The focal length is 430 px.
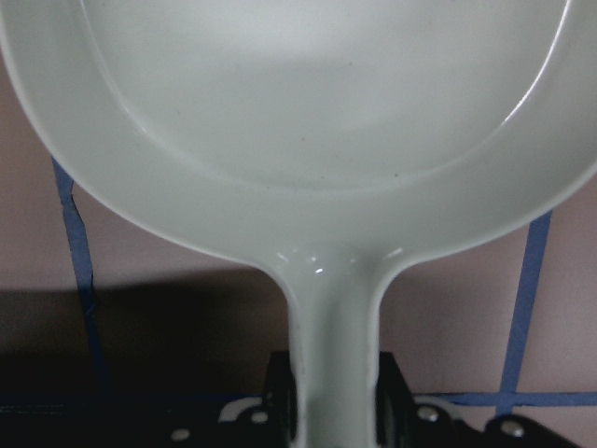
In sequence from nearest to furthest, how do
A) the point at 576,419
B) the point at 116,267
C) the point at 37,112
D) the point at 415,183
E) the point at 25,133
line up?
the point at 37,112 → the point at 415,183 → the point at 25,133 → the point at 116,267 → the point at 576,419

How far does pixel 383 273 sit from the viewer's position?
143 mm

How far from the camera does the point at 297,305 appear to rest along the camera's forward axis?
0.471 feet

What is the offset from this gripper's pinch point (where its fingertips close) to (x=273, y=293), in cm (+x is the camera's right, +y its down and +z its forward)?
(-2.6, -2.0, 7.7)

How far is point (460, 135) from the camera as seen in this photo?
0.588 feet

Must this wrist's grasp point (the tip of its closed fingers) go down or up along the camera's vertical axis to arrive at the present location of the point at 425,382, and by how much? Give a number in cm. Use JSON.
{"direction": "down", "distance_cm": 3.5}

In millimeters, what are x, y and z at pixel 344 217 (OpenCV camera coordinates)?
(17, -3, 171)

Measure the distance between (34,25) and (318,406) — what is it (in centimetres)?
15.3

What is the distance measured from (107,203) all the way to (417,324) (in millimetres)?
175

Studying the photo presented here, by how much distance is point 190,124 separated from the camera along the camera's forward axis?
0.182m

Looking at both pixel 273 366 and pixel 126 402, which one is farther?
pixel 126 402

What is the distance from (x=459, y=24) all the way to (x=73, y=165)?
149 millimetres

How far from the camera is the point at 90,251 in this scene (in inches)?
9.06

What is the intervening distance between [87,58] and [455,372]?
24.3cm

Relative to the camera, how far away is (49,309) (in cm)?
24.2

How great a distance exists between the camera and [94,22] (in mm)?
164

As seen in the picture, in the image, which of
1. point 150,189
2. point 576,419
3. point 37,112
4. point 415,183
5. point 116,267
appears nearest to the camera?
point 37,112

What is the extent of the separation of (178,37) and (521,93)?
137mm

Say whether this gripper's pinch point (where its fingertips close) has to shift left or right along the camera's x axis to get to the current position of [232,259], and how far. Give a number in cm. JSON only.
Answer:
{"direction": "left", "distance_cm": 3.5}

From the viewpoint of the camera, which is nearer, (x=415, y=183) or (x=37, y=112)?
(x=37, y=112)

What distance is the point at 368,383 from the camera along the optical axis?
137mm

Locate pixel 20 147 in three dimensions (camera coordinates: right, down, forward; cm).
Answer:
(-13.8, -3.7, 21.2)

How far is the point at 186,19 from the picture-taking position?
167 millimetres

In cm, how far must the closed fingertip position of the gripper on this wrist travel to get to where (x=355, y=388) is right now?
2.5

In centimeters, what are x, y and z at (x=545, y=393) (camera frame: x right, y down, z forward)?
(14.5, 10.0, 25.5)

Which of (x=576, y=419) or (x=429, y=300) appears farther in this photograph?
(x=576, y=419)

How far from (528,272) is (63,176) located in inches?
9.64
